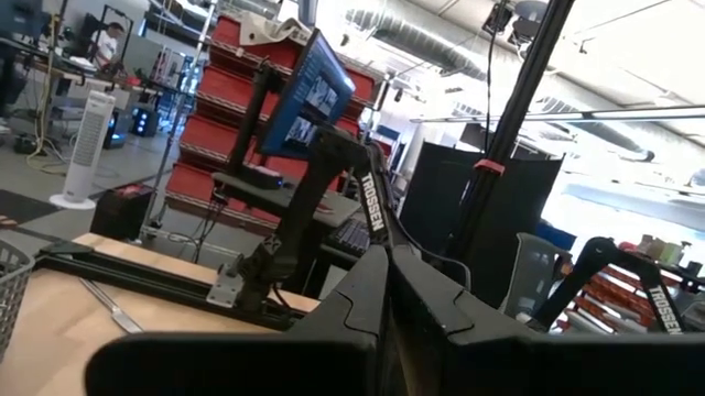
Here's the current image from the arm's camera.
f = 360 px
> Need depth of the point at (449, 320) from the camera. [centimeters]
6.3
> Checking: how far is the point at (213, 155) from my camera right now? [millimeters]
2264
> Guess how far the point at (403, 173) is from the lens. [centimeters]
539.6
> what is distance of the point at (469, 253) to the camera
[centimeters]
74.5
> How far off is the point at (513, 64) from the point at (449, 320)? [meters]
4.533
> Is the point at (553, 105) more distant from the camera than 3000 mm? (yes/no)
yes
